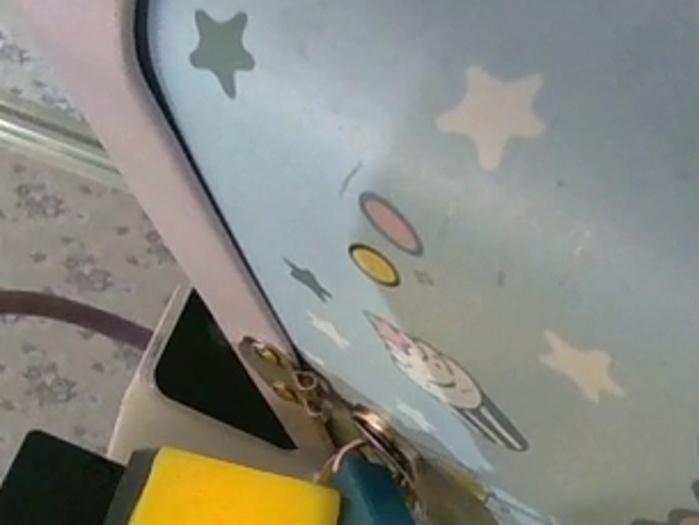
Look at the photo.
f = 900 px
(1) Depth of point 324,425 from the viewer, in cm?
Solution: 14.5 cm
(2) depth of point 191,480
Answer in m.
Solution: 0.132 m
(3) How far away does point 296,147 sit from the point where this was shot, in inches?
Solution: 2.8 in
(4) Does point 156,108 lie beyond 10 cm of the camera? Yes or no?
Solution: no
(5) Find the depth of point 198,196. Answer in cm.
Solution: 9.0 cm
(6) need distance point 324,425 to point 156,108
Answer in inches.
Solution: 3.1 in
